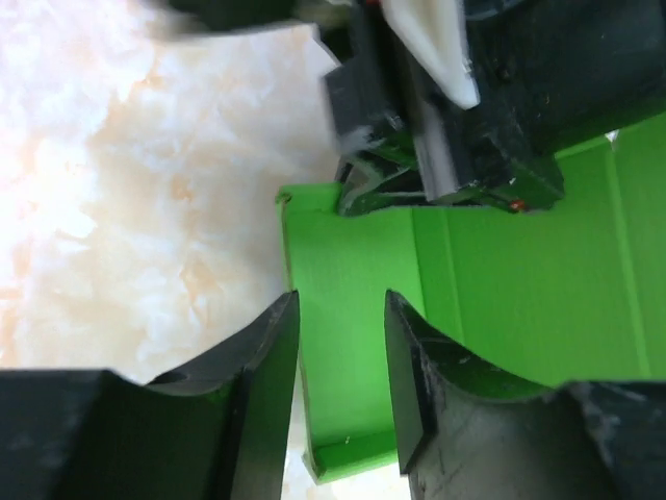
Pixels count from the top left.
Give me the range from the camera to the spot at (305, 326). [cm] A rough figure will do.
The camera is separated from the spot at (305, 326) by 20 cm.
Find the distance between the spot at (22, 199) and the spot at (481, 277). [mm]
Measured in 3D, the distance from the spot at (22, 199) to the spot at (481, 277) is 236 mm.
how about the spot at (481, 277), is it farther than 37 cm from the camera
No.
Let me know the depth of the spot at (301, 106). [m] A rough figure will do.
The distance from the camera to the spot at (301, 106) is 0.22 m.
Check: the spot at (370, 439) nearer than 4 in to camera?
No.
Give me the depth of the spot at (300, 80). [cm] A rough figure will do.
Looking through the camera, the spot at (300, 80) is about 22 cm away.
